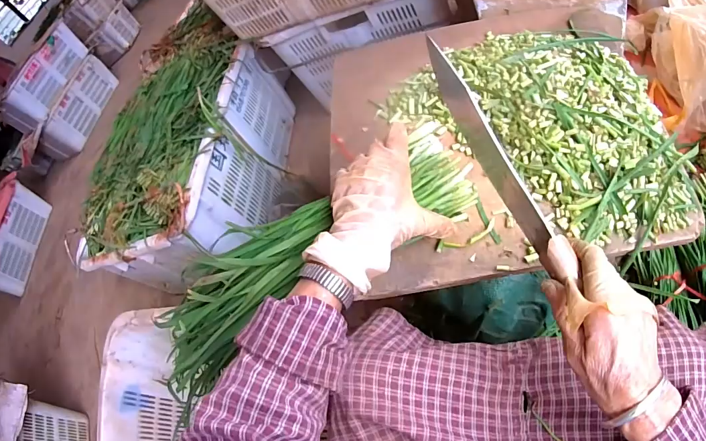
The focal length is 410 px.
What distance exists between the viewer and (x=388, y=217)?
1.146 ft

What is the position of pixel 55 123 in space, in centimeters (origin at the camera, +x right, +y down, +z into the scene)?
(-180.0, -65.1, 195.8)

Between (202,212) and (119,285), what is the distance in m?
0.787

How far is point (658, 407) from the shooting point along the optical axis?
201mm

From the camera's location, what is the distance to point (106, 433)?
598 mm

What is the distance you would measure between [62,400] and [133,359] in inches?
39.29

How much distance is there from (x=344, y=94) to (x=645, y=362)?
1.759 feet

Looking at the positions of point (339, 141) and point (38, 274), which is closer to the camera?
point (339, 141)

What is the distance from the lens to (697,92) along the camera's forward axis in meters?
0.620

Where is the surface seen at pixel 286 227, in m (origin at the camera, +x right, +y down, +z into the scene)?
(-0.070, 0.007, 0.432)

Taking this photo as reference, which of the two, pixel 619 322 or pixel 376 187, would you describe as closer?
pixel 619 322

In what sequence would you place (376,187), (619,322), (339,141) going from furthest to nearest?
(339,141)
(376,187)
(619,322)

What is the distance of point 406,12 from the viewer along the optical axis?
0.847 m

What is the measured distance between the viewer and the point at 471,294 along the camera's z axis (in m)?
0.531

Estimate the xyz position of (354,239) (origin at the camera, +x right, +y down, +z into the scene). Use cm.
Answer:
(0.1, 1.5, 33.6)

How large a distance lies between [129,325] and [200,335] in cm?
35.7

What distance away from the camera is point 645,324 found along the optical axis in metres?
0.224

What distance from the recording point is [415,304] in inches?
32.00

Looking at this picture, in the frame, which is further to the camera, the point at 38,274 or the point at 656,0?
the point at 38,274

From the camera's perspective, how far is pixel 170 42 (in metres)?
1.265

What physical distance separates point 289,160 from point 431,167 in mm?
860

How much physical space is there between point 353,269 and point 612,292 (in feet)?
0.641

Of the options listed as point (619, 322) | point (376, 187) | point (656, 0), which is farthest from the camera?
point (656, 0)
